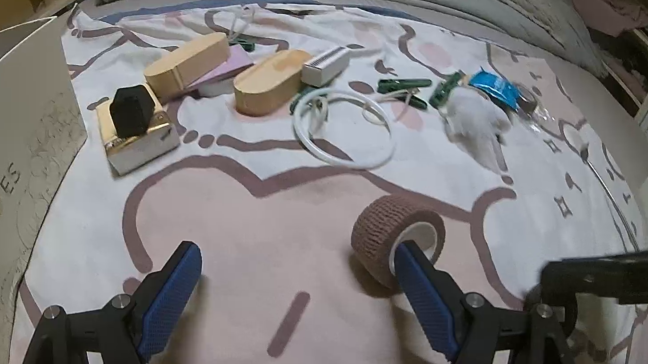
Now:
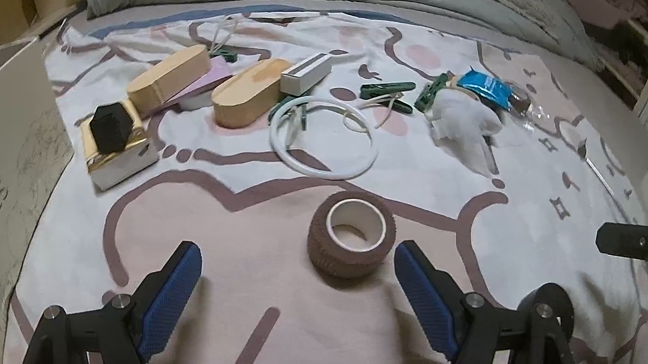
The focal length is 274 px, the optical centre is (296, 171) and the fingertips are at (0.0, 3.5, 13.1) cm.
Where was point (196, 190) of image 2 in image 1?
[220, 176]
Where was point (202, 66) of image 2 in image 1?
[222, 53]
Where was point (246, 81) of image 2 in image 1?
[267, 70]
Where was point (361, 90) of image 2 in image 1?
[378, 84]
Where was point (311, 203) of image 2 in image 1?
[336, 191]
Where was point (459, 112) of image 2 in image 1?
[472, 110]
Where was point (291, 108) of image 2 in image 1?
[313, 98]
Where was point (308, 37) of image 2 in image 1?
[325, 30]
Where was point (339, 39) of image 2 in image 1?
[355, 34]
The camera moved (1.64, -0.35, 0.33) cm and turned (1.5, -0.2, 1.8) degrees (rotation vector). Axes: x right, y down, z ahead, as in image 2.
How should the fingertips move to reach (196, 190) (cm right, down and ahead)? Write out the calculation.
Match in image 1: (220, 176)
Lens distortion: too large to triangulate
Depth: about 16.6 cm
Right of the camera: about -6.4 cm
Down from the camera: about 1.2 cm
Offset = (right, down, depth) - fingertips = (-6.4, 1.2, 16.6) - (0.0, 3.5, 13.1) = (-6.4, -2.3, 3.5) cm
If I closed now, would that point be between the fingertips? no
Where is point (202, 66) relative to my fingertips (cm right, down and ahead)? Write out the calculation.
Match in image 1: (222, 53)
Lens distortion: too large to triangulate
Depth: about 23.4 cm
Right of the camera: about -8.8 cm
Down from the camera: about -9.9 cm
Offset = (right, down, depth) - fingertips = (-8.8, -9.9, 23.4) - (0.0, 3.5, 13.1) = (-8.8, -13.4, 10.3) cm
If I closed now, would that point be between the fingertips? no
